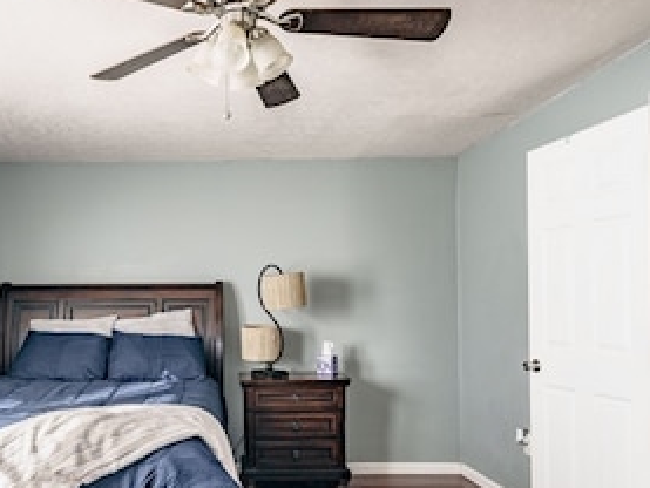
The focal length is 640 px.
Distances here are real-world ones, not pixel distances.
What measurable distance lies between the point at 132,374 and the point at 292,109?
1.97 m

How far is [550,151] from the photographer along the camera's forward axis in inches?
139

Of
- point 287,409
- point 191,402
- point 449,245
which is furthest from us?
point 449,245

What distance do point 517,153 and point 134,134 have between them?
7.83ft

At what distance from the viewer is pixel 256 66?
2.16 m

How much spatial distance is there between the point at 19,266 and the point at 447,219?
3.28m

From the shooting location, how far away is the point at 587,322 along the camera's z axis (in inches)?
127

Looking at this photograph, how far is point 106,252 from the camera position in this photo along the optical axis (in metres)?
4.65

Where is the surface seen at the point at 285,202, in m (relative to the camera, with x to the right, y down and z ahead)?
(-0.35, -0.29, 4.93)

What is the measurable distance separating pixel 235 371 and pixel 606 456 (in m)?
2.53

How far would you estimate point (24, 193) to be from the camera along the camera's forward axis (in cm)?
461

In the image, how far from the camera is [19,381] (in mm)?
3774

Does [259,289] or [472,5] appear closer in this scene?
[472,5]

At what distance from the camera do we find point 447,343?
5030 mm

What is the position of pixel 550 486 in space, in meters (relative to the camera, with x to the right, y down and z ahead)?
(1.10, 1.25, 3.39)

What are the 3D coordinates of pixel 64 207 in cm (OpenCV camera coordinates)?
(-201, -28, 464)

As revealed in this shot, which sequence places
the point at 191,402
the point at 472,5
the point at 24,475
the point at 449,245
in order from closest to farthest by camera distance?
1. the point at 24,475
2. the point at 472,5
3. the point at 191,402
4. the point at 449,245

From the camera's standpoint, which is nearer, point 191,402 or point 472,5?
point 472,5

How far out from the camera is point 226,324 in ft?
15.5

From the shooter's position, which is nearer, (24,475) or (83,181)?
(24,475)

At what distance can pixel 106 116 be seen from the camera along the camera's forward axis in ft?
11.9

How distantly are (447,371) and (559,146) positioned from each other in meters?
2.11

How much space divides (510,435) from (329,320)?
1443 millimetres
